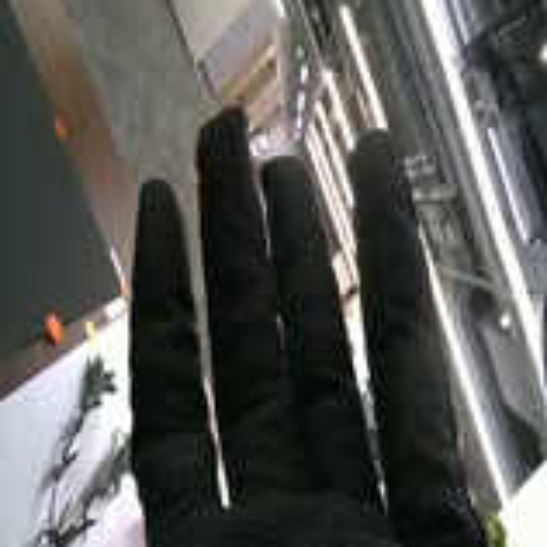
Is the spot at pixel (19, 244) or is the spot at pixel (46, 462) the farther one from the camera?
The spot at pixel (19, 244).
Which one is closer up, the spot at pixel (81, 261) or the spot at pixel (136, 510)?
I'd say the spot at pixel (136, 510).
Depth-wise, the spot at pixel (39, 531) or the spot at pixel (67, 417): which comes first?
The spot at pixel (39, 531).
